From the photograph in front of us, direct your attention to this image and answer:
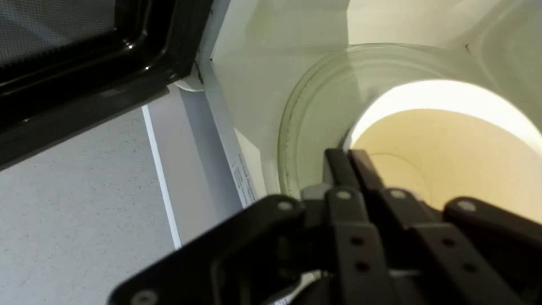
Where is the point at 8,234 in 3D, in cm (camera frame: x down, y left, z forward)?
(13.9, 44.6, 71.2)

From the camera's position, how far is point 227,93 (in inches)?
11.84

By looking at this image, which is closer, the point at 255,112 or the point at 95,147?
the point at 255,112

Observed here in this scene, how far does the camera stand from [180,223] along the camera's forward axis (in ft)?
0.959

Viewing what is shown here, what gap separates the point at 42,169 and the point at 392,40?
68.5 centimetres

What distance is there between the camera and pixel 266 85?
31.1 cm

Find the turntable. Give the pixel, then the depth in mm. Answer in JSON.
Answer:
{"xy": [313, 120], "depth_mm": 307}

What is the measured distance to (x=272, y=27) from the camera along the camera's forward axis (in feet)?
1.021

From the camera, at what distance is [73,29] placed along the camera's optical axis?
0.243 m

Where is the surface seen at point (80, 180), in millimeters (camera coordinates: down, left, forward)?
(52, 363, 795)

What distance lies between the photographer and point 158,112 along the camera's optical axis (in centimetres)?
32.8

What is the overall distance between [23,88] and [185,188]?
0.400 feet

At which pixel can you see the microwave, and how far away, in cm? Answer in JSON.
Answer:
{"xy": [293, 1], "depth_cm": 30.3}

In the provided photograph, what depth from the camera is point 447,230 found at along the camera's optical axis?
103mm

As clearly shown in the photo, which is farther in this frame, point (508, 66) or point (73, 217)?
point (73, 217)

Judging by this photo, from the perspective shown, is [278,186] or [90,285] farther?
[90,285]

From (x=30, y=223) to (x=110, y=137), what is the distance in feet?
0.717

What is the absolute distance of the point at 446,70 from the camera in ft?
1.277

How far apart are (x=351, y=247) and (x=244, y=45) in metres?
0.239
